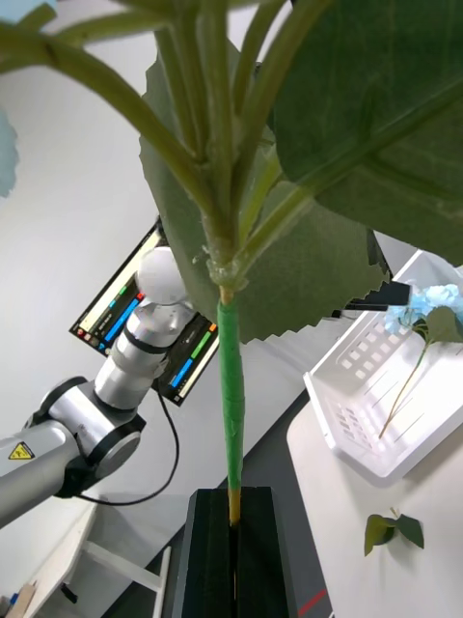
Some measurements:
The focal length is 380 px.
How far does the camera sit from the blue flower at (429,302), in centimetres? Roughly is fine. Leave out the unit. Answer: 65
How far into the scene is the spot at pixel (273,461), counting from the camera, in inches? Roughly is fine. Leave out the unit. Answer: 94
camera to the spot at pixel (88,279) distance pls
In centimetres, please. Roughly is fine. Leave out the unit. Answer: 225
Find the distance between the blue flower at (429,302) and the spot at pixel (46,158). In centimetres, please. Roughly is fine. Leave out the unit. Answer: 212
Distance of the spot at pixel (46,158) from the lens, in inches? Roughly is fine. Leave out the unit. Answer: 82
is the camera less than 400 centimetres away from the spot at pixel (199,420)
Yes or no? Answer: yes
